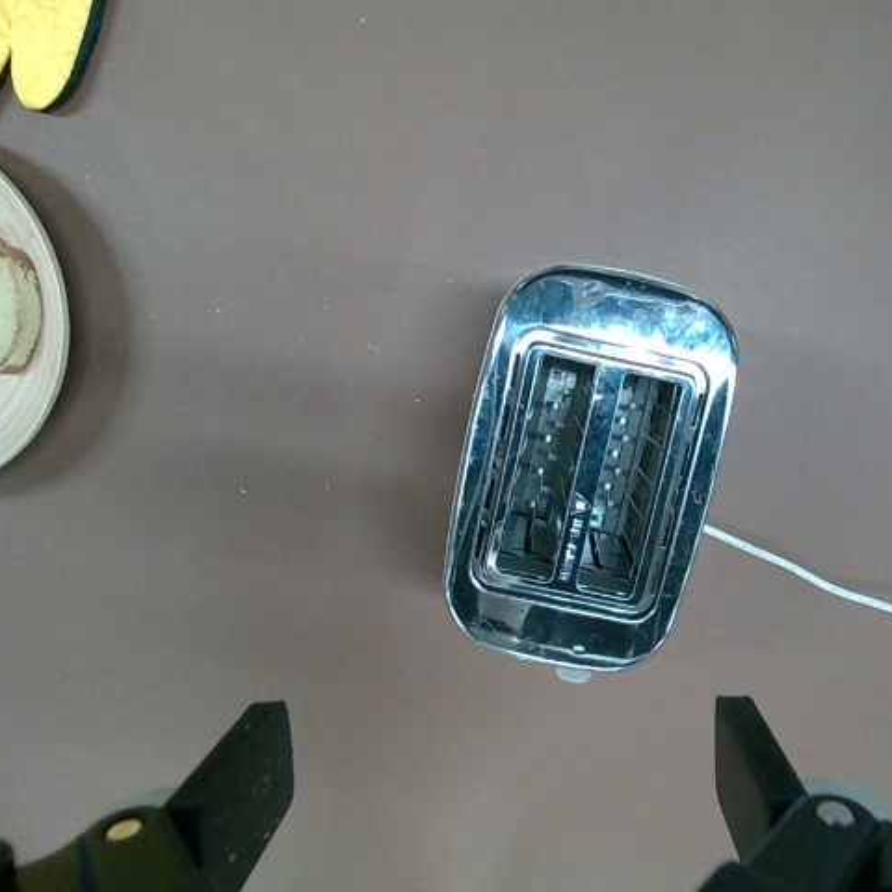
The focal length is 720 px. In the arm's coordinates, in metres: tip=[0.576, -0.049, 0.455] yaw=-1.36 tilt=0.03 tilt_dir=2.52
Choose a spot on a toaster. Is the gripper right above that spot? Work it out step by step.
Toaster: pixel (591, 465)
Spot straight below the gripper: (540, 465)
Error right in the image ≈ 0.033 m
Error up in the image ≈ 0.012 m
Image right, in the arm's axes = (cos(yaw), sin(yaw)) = (cos(-1.36), sin(-1.36)) = (0.209, -0.978)
Image up, in the arm's axes = (-sin(yaw), cos(yaw)) = (0.978, 0.209)
Move = error right · image right + error up · image up = 0.033 · (0.209, -0.978) + 0.012 · (0.978, 0.209) = (0.019, -0.030) m
New position = tip + move = (0.576, -0.049) + (0.019, -0.030) = (0.595, -0.079) m
Distance to move = √(0.019² + (-0.030)²) = 0.036 m
Lined up (within 0.02 m)? 0.036 ≥ 0.02, so no
